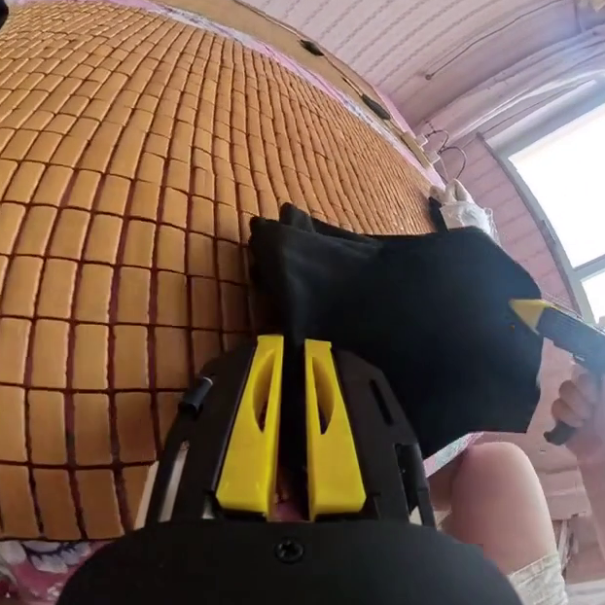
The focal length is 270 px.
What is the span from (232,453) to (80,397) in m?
0.118

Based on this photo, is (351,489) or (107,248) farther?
(107,248)

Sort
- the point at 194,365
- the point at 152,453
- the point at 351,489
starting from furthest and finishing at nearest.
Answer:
1. the point at 194,365
2. the point at 152,453
3. the point at 351,489

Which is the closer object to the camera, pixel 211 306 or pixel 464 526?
pixel 211 306

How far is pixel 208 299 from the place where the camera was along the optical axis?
198 mm

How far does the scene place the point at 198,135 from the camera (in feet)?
0.900

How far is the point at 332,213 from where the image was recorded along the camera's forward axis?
14.66 inches

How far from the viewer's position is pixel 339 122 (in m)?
0.602

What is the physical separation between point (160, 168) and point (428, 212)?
0.729 metres

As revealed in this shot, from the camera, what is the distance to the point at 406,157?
2.989 ft

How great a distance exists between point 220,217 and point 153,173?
0.247 ft

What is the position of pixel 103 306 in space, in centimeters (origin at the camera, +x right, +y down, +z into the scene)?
(-12.6, 0.0, 14.7)

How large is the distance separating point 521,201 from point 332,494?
1.925m

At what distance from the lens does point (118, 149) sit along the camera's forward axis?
7.76 inches

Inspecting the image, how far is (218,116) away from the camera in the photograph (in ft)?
1.041

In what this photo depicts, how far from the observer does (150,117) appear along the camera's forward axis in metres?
0.240

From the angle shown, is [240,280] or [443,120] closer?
[240,280]

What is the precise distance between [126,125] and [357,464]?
13.15 inches

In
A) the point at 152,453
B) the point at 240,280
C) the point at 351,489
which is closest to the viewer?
the point at 351,489

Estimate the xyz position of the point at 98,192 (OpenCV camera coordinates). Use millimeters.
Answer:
(-157, -91, 171)

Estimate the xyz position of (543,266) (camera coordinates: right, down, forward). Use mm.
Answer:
(1345, -241, 1189)

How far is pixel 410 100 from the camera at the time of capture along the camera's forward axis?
1.515 m

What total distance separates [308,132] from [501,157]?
1729mm
